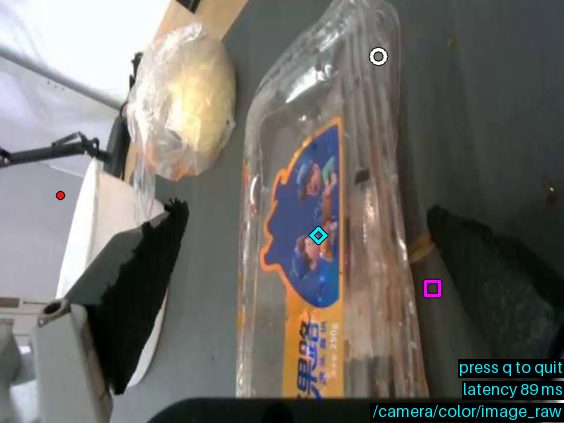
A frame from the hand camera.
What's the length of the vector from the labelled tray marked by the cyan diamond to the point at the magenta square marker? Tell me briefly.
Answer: I'd say 2.2 inches.
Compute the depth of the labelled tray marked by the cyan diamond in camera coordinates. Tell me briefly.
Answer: Roughly 5.8 inches from the viewpoint.
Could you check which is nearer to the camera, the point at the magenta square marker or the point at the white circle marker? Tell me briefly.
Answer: The point at the magenta square marker is nearer.
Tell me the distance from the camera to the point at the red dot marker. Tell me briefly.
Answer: The depth is 41.9 inches.
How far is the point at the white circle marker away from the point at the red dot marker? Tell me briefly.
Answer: I get 50.0 inches.
